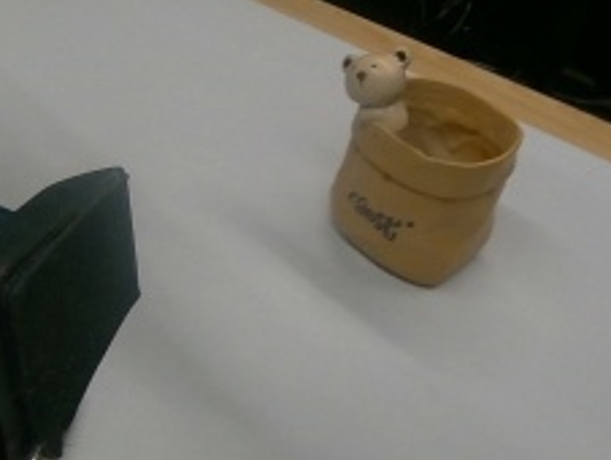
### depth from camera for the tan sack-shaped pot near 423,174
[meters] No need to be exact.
0.25

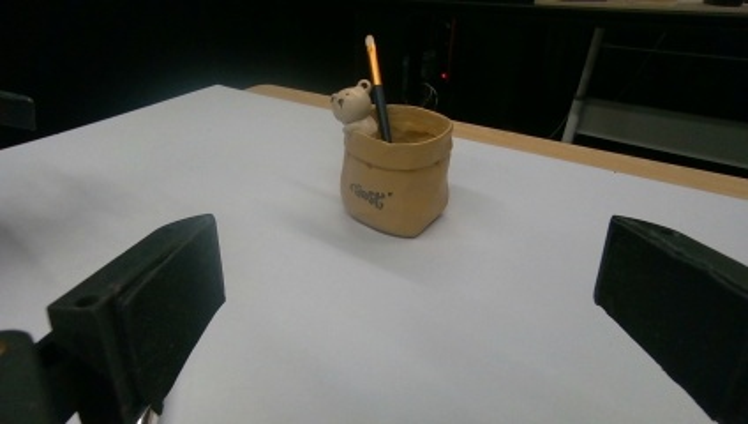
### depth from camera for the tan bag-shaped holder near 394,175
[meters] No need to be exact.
0.26

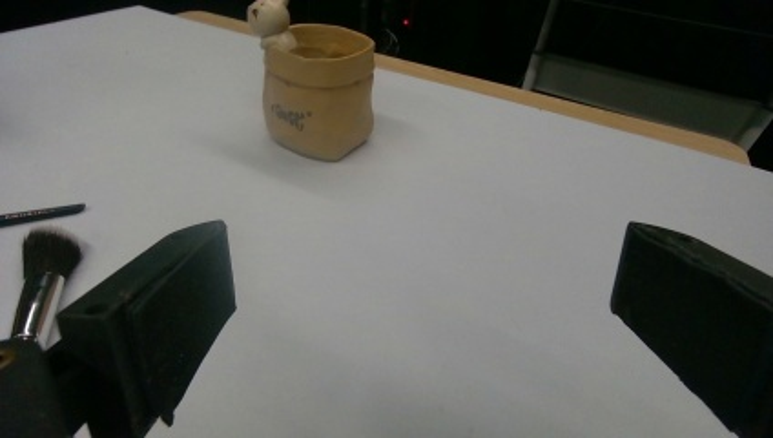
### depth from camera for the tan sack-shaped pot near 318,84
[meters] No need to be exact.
0.26

